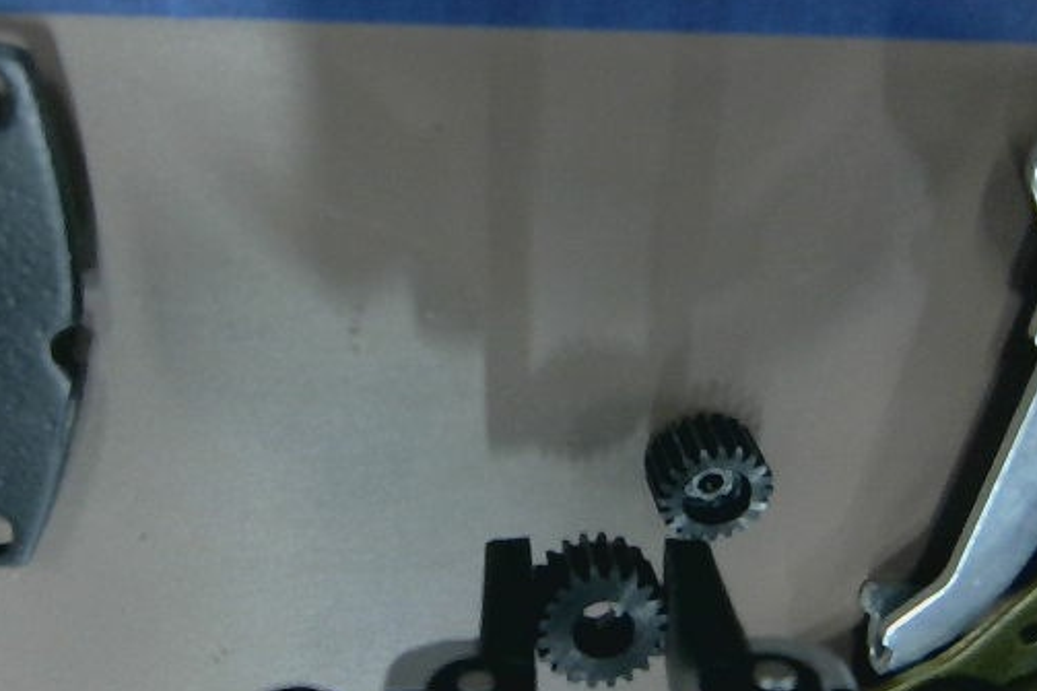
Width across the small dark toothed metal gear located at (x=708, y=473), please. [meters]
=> 0.020 meters, roughly.
